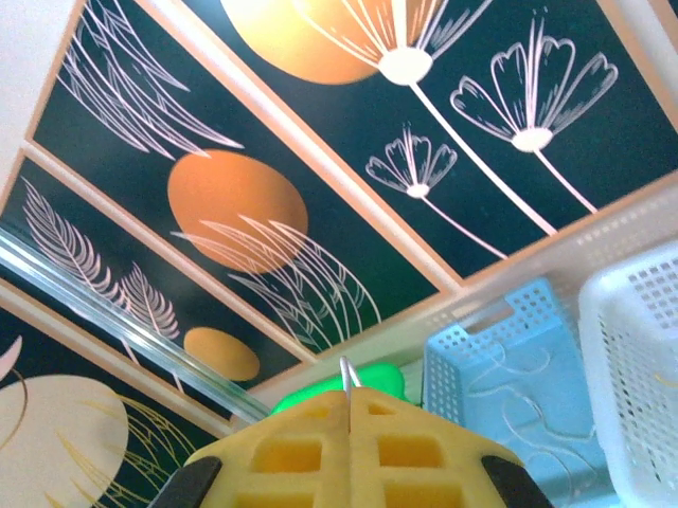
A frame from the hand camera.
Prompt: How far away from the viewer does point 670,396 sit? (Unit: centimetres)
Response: 42.3 cm.

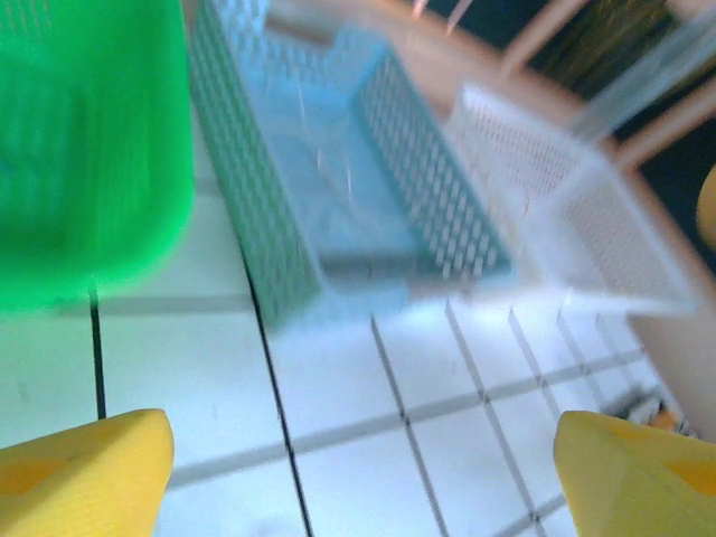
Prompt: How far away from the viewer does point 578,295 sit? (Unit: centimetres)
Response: 36.6 cm.

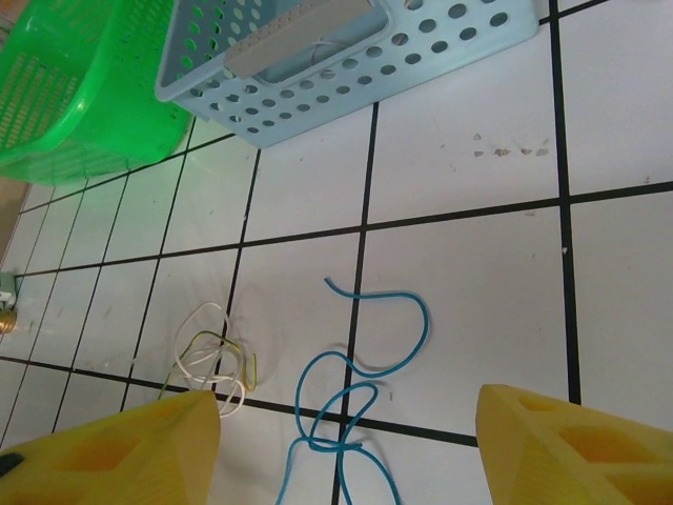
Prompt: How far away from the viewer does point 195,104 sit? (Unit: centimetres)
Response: 25.3 cm.

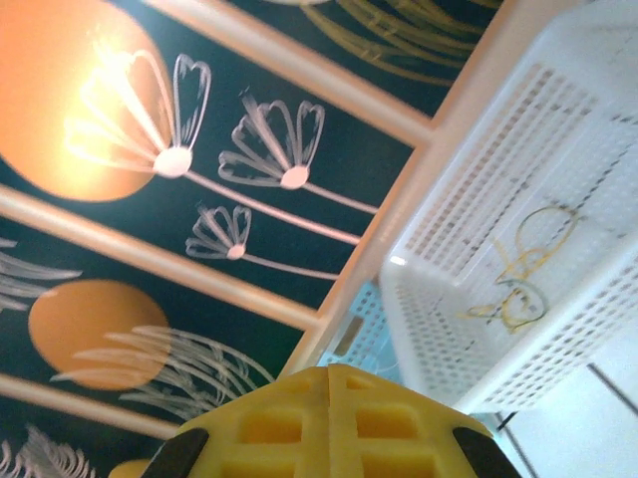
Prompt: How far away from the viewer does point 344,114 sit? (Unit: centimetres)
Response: 53.6 cm.

